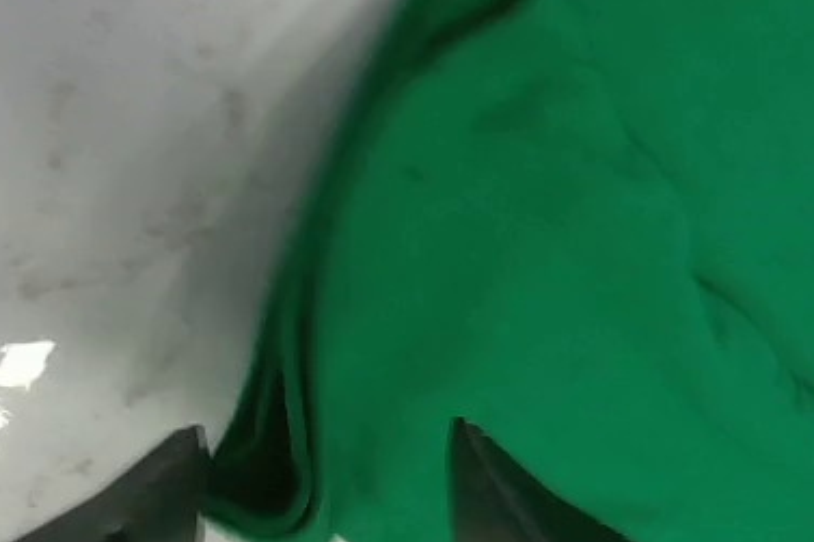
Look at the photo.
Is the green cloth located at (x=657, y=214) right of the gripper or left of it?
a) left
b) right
b
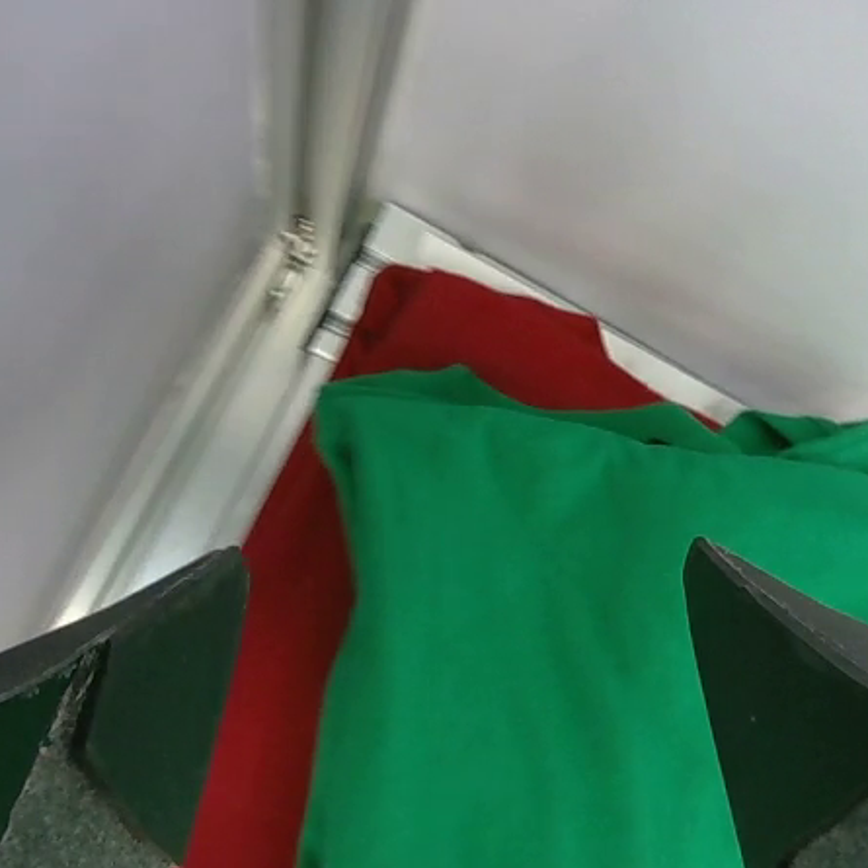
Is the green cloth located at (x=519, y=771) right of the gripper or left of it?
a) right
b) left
a
